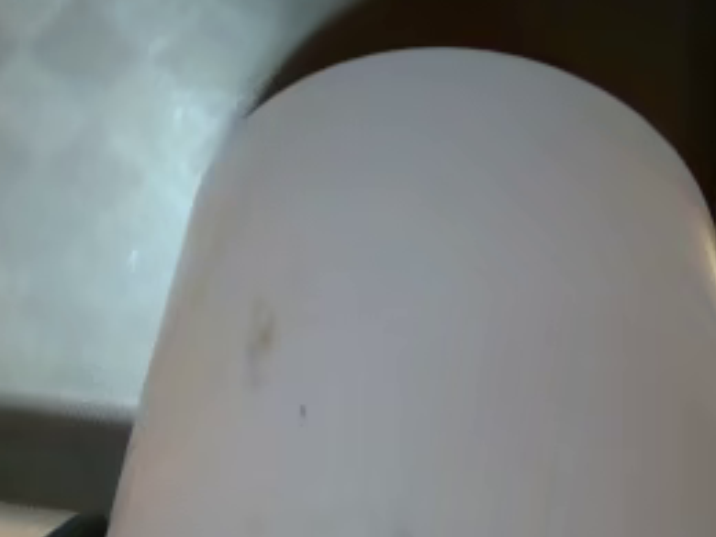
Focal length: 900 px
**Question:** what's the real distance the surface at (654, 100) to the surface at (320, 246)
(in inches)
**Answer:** 2.2 in

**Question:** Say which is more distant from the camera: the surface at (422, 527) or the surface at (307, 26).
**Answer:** the surface at (307, 26)

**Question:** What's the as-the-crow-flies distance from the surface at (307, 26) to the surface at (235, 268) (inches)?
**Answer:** 1.7 in

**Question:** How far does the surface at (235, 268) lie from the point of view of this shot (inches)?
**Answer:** 3.5 in

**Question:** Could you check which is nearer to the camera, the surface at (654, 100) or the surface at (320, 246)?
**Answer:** the surface at (320, 246)

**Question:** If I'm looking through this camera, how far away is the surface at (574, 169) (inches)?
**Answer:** 3.5 in

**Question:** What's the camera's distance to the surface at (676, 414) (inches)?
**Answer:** 3.1 in

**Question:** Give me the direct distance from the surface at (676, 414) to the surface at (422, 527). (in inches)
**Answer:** 1.1 in

